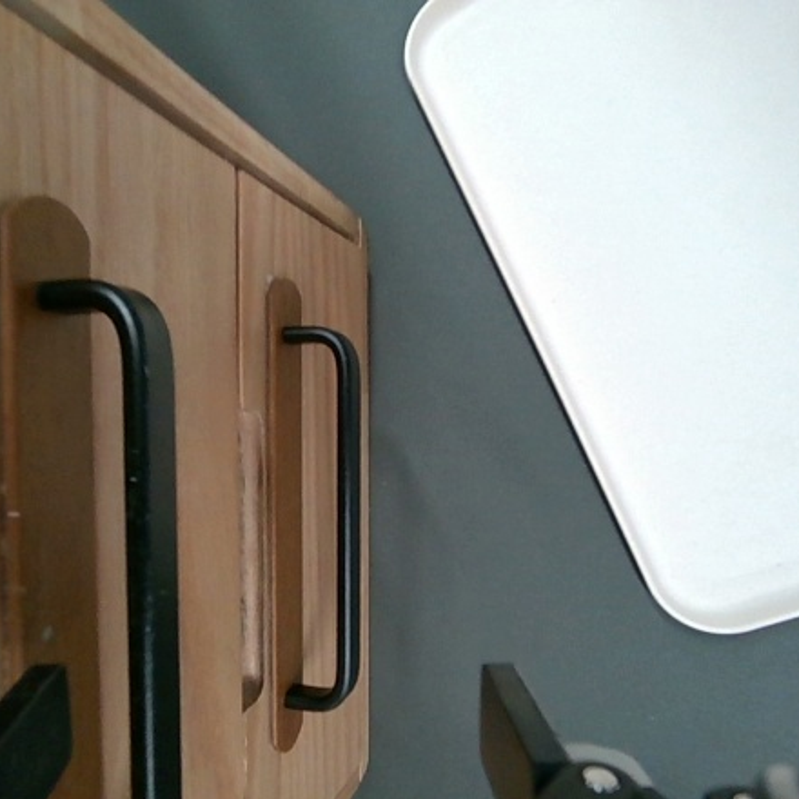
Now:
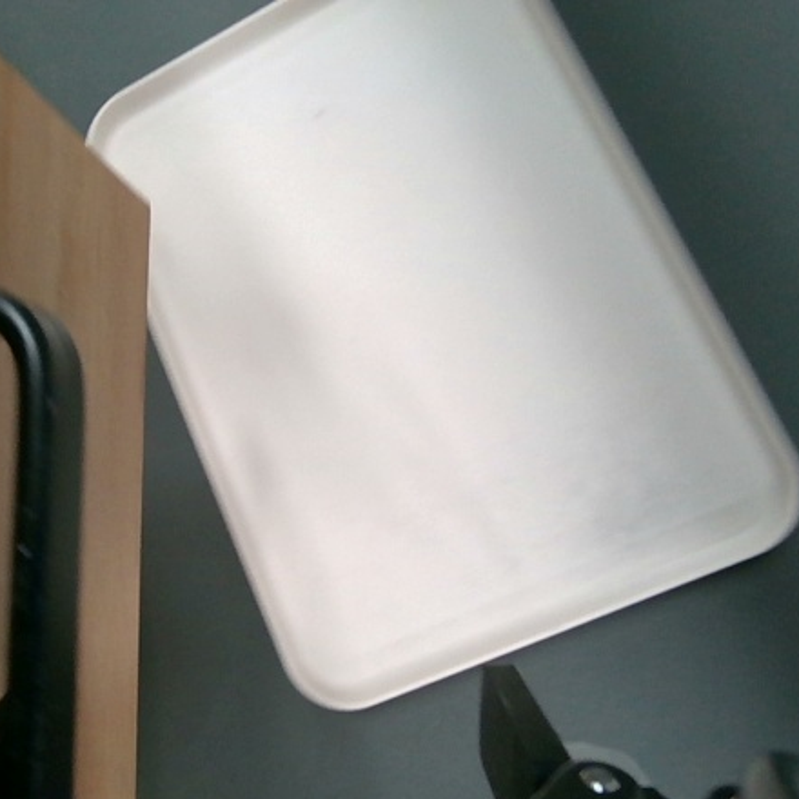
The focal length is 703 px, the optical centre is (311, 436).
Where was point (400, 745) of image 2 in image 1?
[775, 669]
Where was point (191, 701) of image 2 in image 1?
[535, 619]
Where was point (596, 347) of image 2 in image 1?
out of view
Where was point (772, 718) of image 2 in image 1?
out of view
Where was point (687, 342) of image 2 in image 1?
out of view
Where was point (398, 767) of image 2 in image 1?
[772, 691]
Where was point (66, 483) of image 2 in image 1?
moved
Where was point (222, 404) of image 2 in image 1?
[567, 318]
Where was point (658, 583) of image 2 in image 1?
out of view
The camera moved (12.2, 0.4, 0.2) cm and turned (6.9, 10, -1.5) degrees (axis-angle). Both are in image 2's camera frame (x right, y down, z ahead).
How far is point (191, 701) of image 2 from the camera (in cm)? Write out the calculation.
In image 1: (535, 619)
Lens distortion: small
With the camera's turn undone = (535, 619) rotated by (-6.9, -10, 1.5) degrees = (406, 708)
Shift in x = 406 - 191 = 215 px
Pixels from centre = 406 - 311 = 95 px
Depth = (focal length * move right - pixels from centre * move ahead) / shift = (703 * 12.2 - 95 * 0.2) / 215 = (8576.6 - 19) / 215 = 8557.6 / 215 = 39.8 cm
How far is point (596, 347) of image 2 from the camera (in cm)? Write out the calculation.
In image 1: out of view, so can't triangulate
Depth by eye: about 36.0 cm
